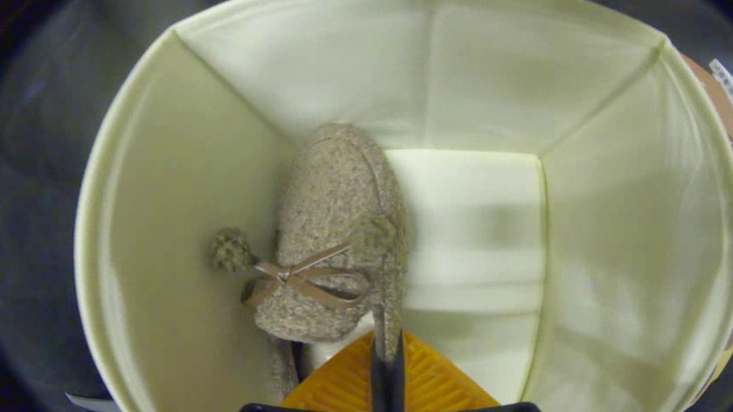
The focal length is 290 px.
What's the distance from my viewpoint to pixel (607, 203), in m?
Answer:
About 0.119 metres.
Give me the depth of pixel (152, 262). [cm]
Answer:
8.8 centimetres from the camera.
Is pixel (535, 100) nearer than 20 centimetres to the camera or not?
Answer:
Yes
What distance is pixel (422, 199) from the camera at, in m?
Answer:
It's 0.217 metres away.
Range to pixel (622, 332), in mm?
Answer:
86 millimetres or so.
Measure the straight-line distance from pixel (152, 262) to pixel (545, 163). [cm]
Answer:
I get 26.2 centimetres.
